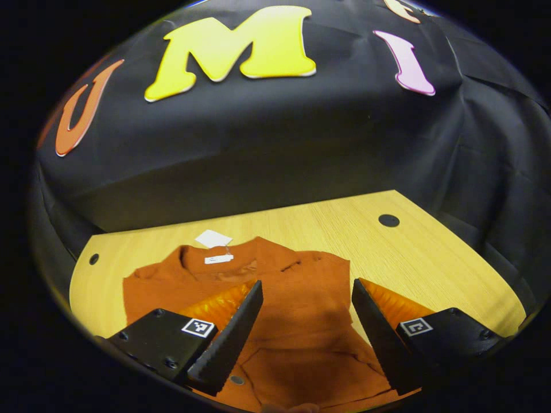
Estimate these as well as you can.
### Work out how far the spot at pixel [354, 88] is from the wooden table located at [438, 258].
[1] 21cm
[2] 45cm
2

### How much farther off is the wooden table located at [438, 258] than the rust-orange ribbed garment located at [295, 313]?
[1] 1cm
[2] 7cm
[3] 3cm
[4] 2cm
3

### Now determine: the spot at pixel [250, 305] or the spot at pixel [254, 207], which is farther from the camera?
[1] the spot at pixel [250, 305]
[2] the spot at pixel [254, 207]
2

